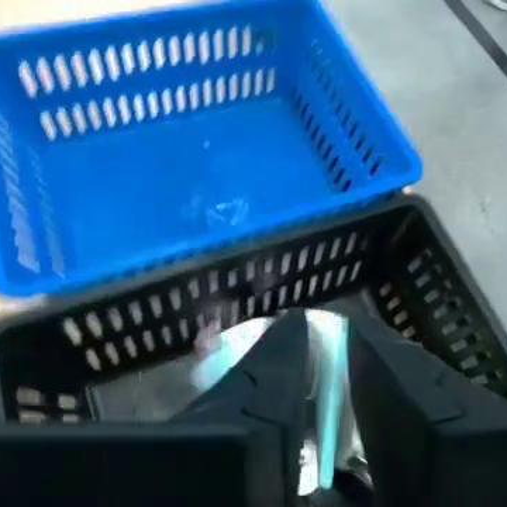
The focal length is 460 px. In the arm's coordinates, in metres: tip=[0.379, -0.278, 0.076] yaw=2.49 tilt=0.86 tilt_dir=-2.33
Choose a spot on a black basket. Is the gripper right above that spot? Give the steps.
Black basket: pixel (430, 302)
Spot straight below the gripper: (286, 399)
Gap right in the picture: about 0.052 m
Gap up in the picture: about 0.034 m
Picture right, in the arm's axes = (cos(yaw), sin(yaw)) = (cos(2.49), sin(2.49)) = (-0.795, 0.606)
Picture up, in the arm's axes = (-sin(yaw), cos(yaw)) = (-0.606, -0.795)
Move = gap right * picture right + gap up * picture up = 0.052 * (-0.795, 0.606) + 0.034 * (-0.606, -0.795) = (-0.062, 0.004) m
Goal = tip + move = (0.379, -0.278) + (-0.062, 0.004) = (0.317, -0.274) m
Length of the move = sqrt((-0.062)^2 + 0.004^2) = 0.062 m
Lined up (within 0.02 m)? 0.062 >= 0.02, so no
